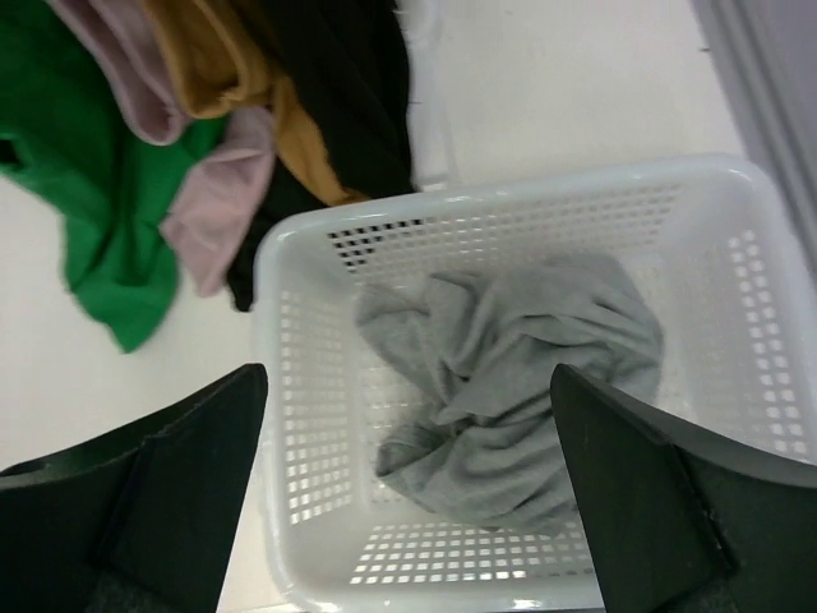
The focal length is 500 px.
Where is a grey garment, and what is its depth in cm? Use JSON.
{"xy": [478, 459], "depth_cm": 33.4}
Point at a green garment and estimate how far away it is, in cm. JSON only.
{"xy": [69, 147], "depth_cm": 37.5}
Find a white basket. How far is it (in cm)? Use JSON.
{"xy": [705, 242], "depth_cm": 36.4}
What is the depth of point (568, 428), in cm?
13.5
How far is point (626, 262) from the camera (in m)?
0.417
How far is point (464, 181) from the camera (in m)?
0.451
